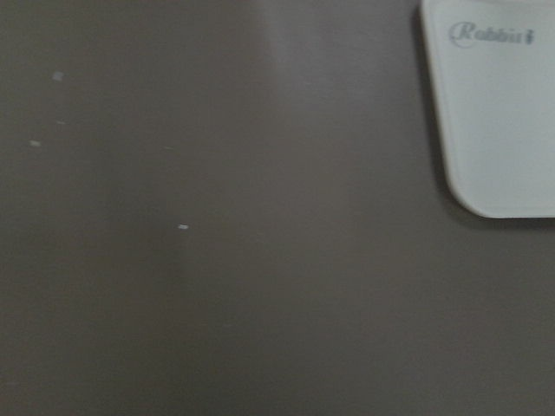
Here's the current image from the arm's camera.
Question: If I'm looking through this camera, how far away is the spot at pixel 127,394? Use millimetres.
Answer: 260 mm

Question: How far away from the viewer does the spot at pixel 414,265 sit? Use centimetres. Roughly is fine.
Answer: 32 cm

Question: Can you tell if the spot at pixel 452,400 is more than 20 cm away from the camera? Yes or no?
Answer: yes

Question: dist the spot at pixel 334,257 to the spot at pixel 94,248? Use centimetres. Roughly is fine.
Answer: 17 cm

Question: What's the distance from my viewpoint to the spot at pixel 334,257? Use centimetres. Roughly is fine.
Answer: 31 cm

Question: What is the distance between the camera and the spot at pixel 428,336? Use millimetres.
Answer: 307 mm

